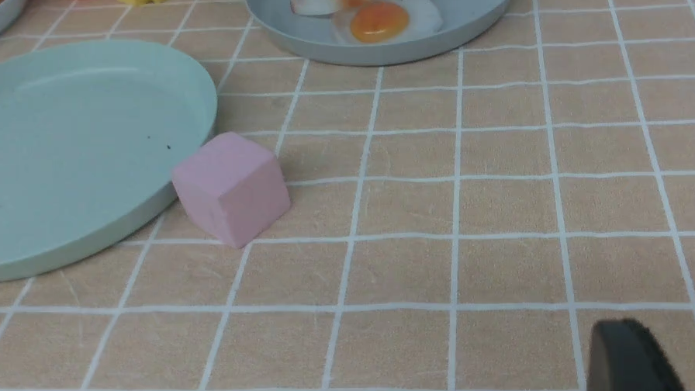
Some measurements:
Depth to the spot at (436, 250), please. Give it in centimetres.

31.0 centimetres.

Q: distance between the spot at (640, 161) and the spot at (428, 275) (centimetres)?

12.2 centimetres.

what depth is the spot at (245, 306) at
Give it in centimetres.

30.6 centimetres.

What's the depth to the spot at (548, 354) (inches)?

10.3 inches.

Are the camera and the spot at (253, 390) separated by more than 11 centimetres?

Yes.

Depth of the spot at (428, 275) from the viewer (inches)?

11.9 inches.

